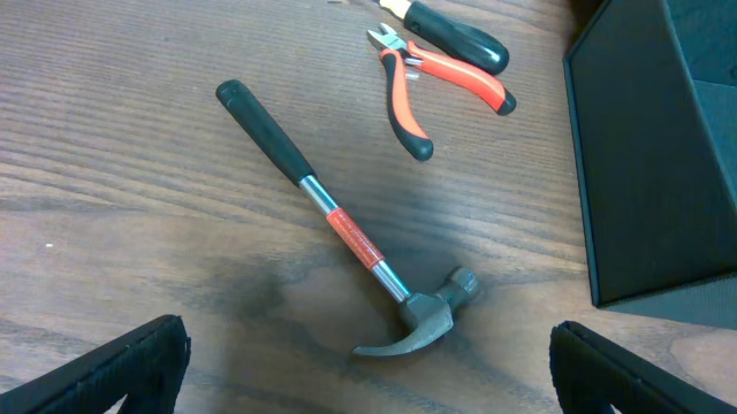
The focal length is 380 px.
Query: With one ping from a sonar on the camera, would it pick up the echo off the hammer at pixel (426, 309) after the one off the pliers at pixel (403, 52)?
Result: No
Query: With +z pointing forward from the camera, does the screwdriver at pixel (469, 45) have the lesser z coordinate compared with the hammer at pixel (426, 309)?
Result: No
